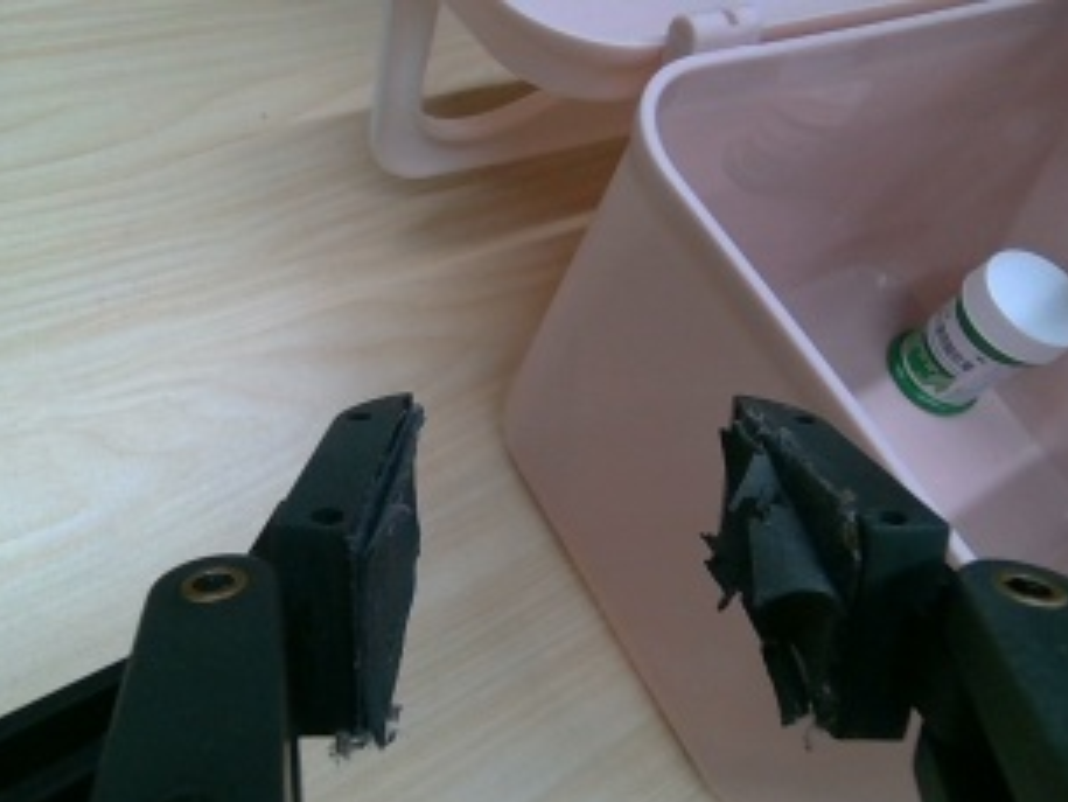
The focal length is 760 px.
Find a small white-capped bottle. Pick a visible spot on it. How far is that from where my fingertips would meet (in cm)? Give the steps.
Where the fingertips would meet: pixel (572, 470), depth ≈ 11.4 cm
Small white-capped bottle: pixel (1017, 320), depth ≈ 25.2 cm
Ahead = object depth - fingertip depth = 25.2 - 11.4 = 13.8 cm
Right of the fingertips ≈ 16.1 cm
Down from the fingertips ≈ -4.1 cm
Distance = sqrt(ahead^2 + right^2 + down^2) = sqrt(13.8^2 + 16.1^2 + (-4.1)^2) = 21.6 cm
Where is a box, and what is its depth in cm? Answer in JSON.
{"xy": [859, 155], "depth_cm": 23.5}
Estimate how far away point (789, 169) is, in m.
0.216
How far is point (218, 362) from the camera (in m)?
0.233
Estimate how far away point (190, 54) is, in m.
0.287
